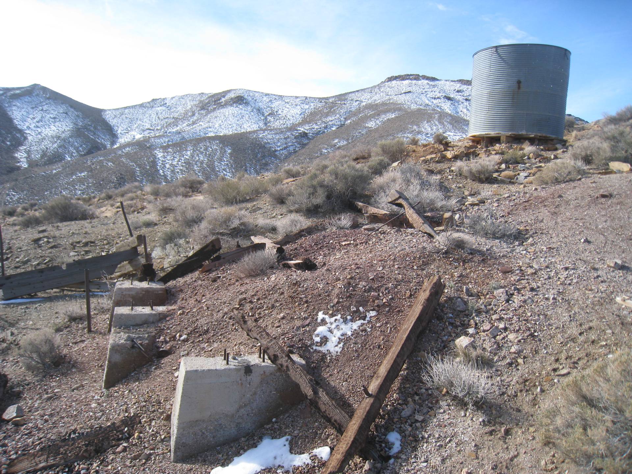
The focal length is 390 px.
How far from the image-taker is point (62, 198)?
18.2 metres

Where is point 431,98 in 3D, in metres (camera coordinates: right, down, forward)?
(14.94, -17.88, 50.19)

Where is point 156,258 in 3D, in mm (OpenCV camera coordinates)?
(-3955, 534, 9594)

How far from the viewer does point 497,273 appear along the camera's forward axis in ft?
16.4

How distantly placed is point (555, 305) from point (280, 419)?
10.3ft

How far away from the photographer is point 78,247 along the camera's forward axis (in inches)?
467

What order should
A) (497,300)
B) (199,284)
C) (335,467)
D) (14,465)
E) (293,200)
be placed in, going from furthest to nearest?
(293,200) > (199,284) > (497,300) > (14,465) > (335,467)

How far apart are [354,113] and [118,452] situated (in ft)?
170

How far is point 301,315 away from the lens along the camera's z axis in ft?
14.8

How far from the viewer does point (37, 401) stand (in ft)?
13.8

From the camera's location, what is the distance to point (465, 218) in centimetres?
709

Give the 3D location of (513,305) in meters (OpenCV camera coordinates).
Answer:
(2.19, 0.76, 4.29)

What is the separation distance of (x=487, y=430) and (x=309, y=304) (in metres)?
2.26

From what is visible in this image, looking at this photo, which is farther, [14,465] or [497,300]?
[497,300]

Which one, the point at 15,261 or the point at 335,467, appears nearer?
the point at 335,467

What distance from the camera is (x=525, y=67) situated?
11.2m

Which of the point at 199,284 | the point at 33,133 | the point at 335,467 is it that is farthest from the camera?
the point at 33,133

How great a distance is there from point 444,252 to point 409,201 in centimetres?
267

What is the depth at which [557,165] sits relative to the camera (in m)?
8.69

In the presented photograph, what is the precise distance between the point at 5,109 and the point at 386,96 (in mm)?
55462

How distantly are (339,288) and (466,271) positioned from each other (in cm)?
172

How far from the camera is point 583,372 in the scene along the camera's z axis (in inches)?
126

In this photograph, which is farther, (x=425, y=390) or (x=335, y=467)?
(x=425, y=390)
